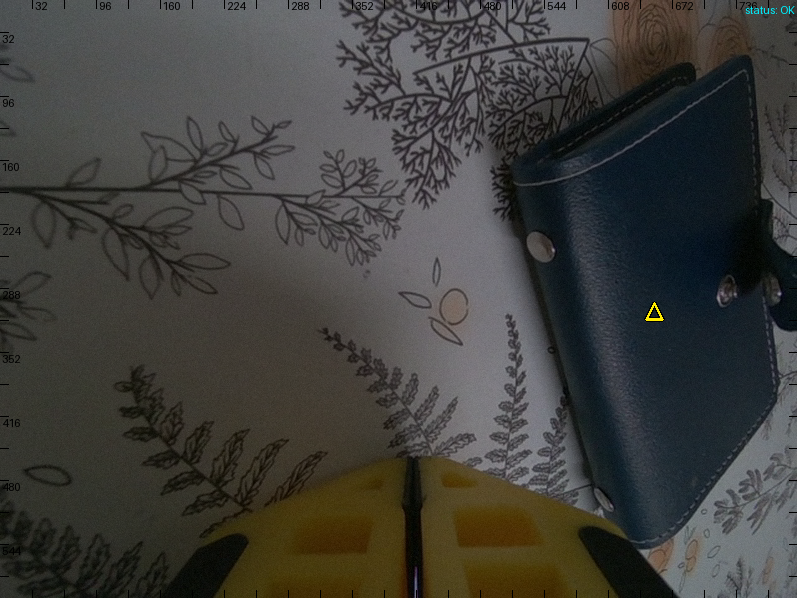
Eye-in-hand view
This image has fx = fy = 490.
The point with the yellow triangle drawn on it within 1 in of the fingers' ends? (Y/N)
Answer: N
